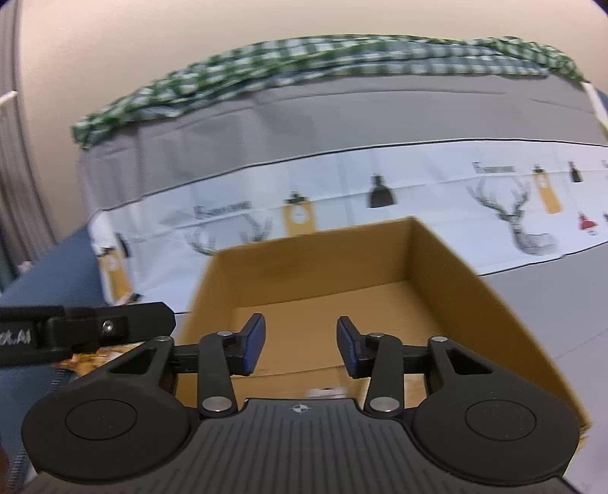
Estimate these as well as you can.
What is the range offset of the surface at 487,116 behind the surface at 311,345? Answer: The surface at 487,116 is 170 mm farther back.
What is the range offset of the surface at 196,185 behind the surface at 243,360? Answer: The surface at 196,185 is 462 mm farther back.
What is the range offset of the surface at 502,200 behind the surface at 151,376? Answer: The surface at 502,200 is 435 mm farther back.
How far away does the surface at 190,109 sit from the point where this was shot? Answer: The depth is 508 mm.
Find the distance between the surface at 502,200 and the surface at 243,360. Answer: Best guess: 637 mm.
